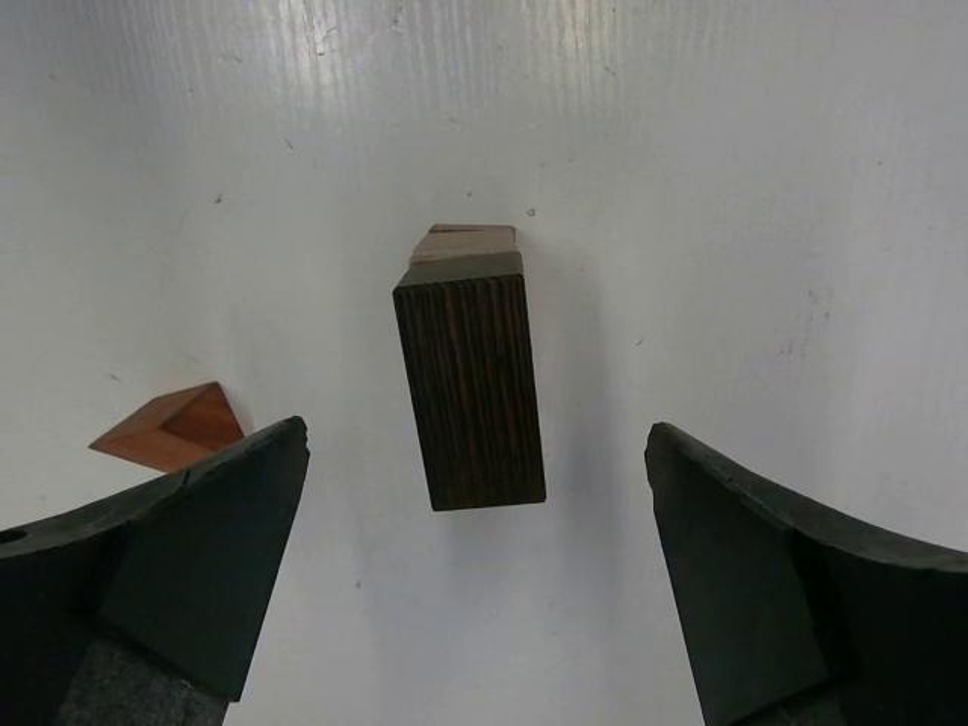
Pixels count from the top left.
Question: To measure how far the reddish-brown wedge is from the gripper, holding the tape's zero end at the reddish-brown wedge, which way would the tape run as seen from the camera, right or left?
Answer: right

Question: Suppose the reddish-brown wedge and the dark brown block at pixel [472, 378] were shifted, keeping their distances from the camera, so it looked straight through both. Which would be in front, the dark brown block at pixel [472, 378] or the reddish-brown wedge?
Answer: the dark brown block

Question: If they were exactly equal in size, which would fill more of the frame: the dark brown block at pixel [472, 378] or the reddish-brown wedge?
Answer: the dark brown block

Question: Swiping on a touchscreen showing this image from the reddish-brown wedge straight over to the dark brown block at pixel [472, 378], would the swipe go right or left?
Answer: right

